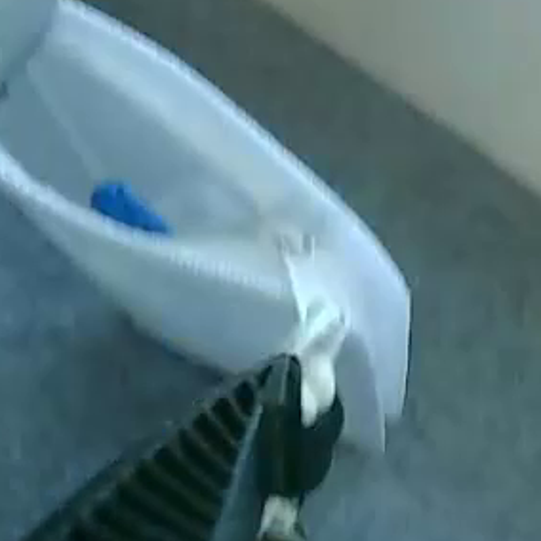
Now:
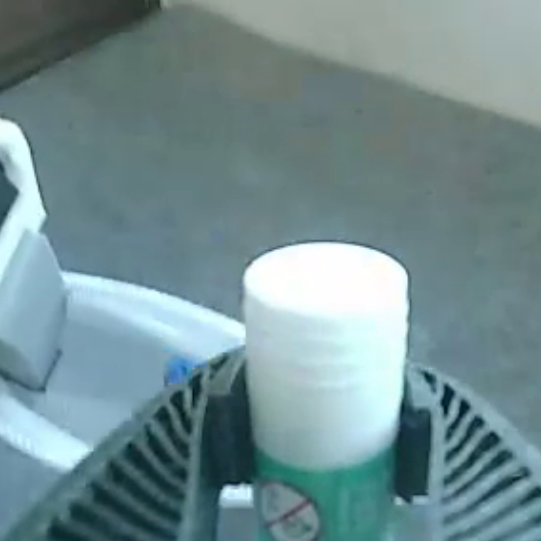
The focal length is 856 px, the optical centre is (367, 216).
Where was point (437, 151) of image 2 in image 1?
[377, 134]
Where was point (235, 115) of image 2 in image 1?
[190, 37]
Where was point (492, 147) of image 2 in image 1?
[429, 148]
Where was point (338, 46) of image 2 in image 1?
[311, 10]
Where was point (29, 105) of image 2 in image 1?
out of view
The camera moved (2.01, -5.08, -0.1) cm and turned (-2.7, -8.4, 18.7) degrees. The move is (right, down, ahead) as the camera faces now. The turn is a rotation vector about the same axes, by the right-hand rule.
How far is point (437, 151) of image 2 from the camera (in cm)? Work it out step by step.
Same point in image 1: (377, 134)
Lens distortion: small
Without the rotation = (377, 134) rotated by (2.7, 8.4, -18.7) degrees = (468, 73)
Disparity in y = 73 - 151 = -78 px
Pixels from centre = 73 - 216 = -143 px
Depth = (focal length × move down - pixels from centre × move ahead) / disparity = (856 × (-5.08) - (-143) × (-0.1)) / (-78) = (-4348.48 - 14.3) / (-78) = -4362.78 / (-78) = 55.9 cm
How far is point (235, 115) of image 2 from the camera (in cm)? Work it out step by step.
Same point in image 1: (190, 37)
Lens distortion: small
Without the rotation = (190, 37) rotated by (2.7, 8.4, -18.7) degrees = (261, 45)
Disparity in y = 45 - 115 = -70 px
Pixels from centre = 45 - 216 = -171 px
Depth = (focal length × move down - pixels from centre × move ahead) / disparity = (856 × (-5.08) - (-171) × (-0.1)) / (-70) = (-4348.48 - 17.1) / (-70) = -4365.58 / (-70) = 62.4 cm
